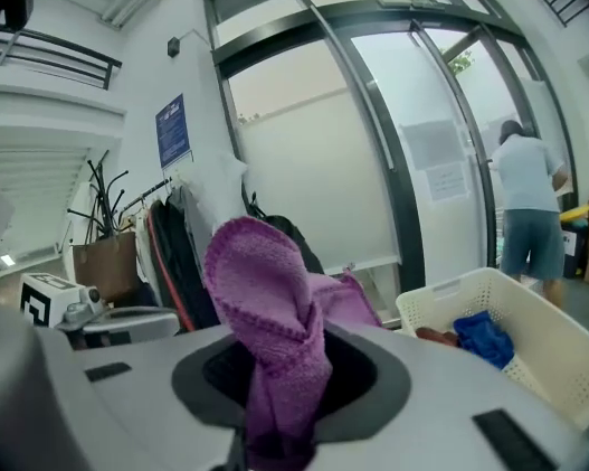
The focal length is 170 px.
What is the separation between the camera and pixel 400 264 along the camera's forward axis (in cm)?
103.3

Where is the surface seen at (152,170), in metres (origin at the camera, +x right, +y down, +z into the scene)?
(-1.002, -0.460, 0.936)

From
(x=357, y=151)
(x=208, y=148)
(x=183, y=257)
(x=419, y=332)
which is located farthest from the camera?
(x=357, y=151)

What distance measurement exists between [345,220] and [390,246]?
359mm

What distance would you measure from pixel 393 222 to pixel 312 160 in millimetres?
669

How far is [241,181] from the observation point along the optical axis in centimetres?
70.2

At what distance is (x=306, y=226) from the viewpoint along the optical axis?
1.167m

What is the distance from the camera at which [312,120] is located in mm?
1010

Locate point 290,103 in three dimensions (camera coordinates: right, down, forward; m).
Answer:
(-0.030, -0.938, 1.018)

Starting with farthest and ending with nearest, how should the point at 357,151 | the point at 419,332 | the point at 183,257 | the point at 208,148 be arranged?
the point at 357,151
the point at 208,148
the point at 183,257
the point at 419,332

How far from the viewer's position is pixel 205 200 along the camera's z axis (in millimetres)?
731

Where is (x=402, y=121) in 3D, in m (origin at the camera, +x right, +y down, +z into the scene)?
(0.701, -0.736, 0.857)

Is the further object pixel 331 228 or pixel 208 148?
pixel 331 228

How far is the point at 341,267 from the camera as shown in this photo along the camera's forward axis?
116.0 cm

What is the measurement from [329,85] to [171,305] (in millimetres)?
1588

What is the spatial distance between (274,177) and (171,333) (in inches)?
44.44

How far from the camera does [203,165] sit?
2.356ft

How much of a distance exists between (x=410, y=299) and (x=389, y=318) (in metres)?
1.141

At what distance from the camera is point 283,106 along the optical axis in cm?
103.1

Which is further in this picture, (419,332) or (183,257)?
(183,257)

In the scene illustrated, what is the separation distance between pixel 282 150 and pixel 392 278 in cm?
120.7

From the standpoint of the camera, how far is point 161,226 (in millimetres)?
606

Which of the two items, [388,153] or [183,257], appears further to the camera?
[388,153]
